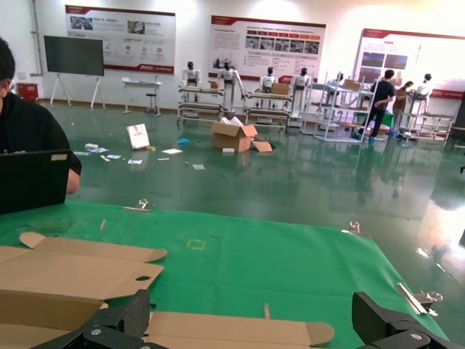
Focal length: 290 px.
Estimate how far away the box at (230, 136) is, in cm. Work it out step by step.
True size ≈ 58.3 cm
Endpoints: (213, 135), (250, 139)
Size in the image = sqrt((250 - 213)^2 + (139 - 135)^2) = 37 px
Depth = focal length * true size / size in the image = 290 * 58.3 / 37 = 456.9 cm
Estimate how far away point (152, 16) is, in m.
5.862
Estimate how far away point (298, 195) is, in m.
3.033
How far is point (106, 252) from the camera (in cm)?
58.2
